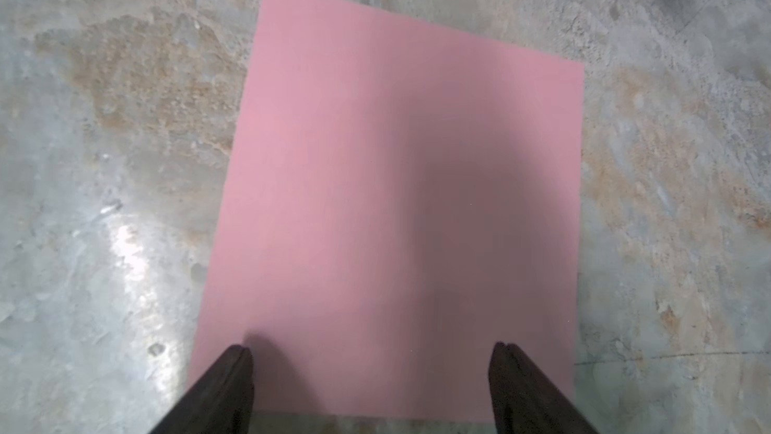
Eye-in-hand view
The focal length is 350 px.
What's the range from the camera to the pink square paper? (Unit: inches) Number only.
4.6
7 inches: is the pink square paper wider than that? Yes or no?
No.
